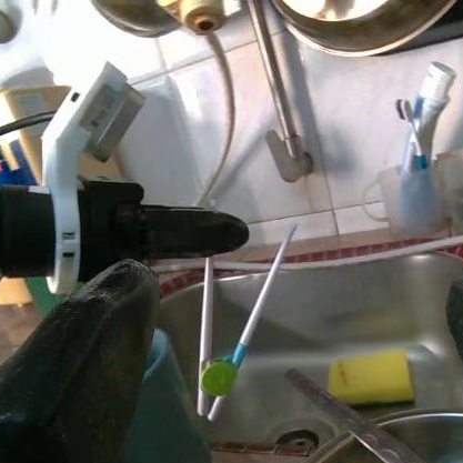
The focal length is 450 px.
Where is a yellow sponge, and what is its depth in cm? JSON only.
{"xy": [375, 378], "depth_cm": 52.5}
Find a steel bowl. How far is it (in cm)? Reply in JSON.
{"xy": [339, 27], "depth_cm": 48.4}
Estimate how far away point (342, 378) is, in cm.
54.2
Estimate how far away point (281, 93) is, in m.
0.56
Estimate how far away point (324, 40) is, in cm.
51.7
